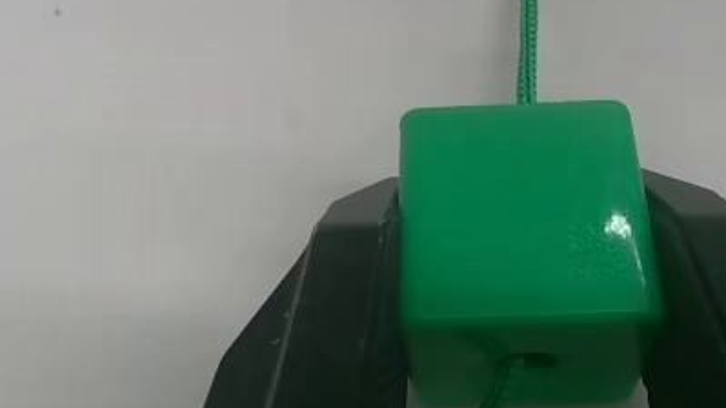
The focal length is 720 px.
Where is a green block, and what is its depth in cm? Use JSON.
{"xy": [530, 261], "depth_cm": 7.5}
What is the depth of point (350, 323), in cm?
6.3
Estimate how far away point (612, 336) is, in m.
0.075
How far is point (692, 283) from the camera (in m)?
0.067
